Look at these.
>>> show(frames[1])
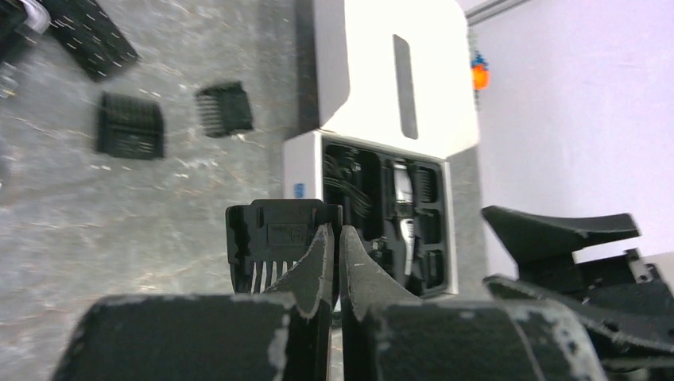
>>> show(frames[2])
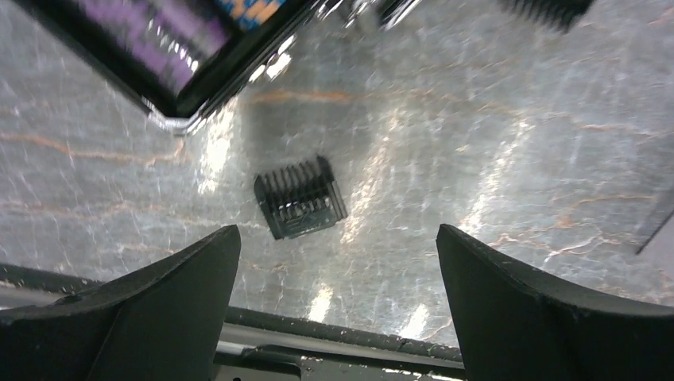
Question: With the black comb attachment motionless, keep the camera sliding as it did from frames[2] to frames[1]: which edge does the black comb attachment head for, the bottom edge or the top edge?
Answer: The top edge

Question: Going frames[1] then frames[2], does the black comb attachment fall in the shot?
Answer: Yes

